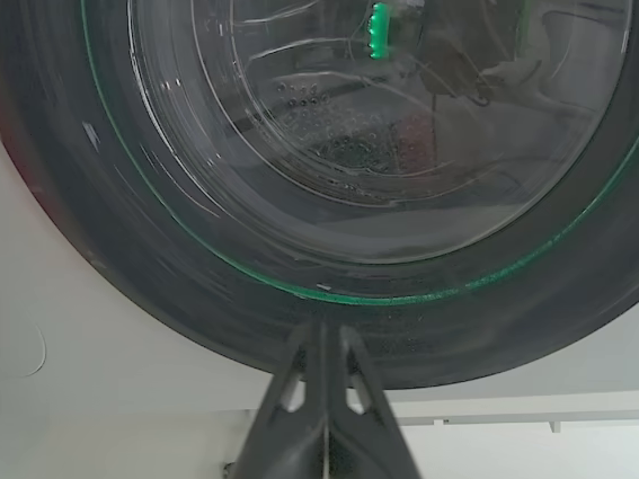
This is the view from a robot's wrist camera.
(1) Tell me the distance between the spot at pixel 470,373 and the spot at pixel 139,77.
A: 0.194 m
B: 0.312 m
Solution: B
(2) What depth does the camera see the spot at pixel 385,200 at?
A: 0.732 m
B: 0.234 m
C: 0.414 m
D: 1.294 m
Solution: C
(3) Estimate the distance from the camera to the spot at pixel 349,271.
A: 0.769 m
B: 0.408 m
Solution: B
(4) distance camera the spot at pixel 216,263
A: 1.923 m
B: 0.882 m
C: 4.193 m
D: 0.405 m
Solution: D
